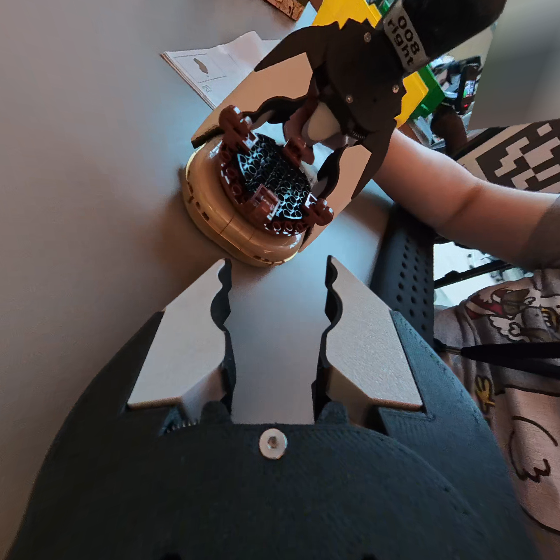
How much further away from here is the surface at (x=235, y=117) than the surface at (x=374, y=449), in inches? Around 3.4 in
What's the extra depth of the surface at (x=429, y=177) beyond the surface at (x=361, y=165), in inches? Around 5.6 in
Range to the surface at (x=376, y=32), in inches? Around 6.8 in
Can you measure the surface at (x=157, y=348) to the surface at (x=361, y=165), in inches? Around 7.9 in
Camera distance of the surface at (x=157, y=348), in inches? Around 3.0 in
